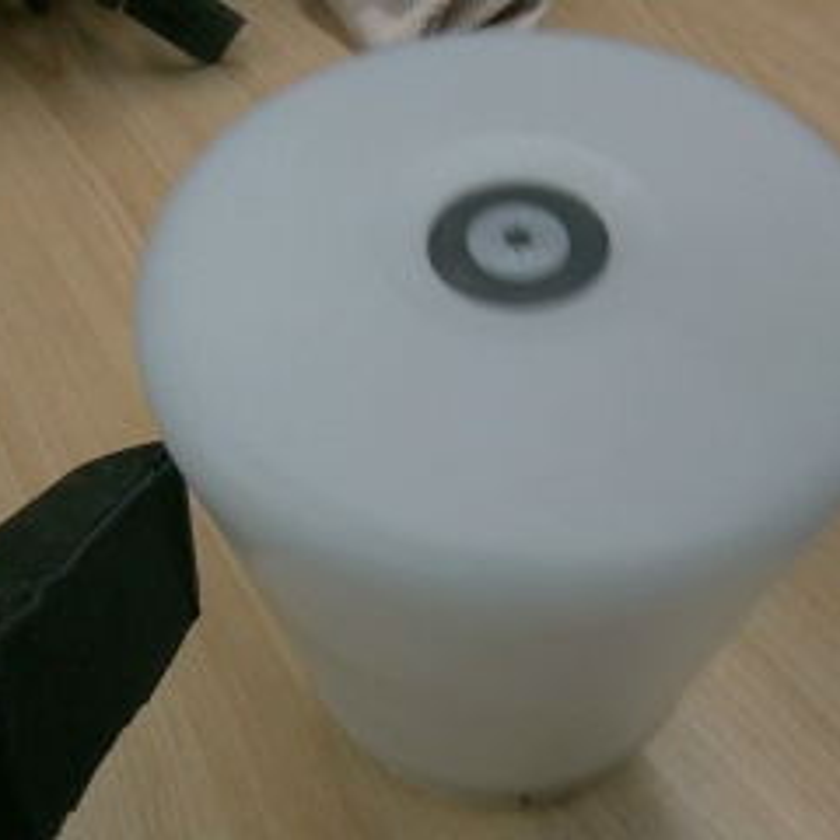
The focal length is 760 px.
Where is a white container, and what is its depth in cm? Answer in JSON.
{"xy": [526, 295], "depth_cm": 8.0}
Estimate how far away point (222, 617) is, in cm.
18.2
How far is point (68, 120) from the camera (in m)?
0.293
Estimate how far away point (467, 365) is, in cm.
7.6
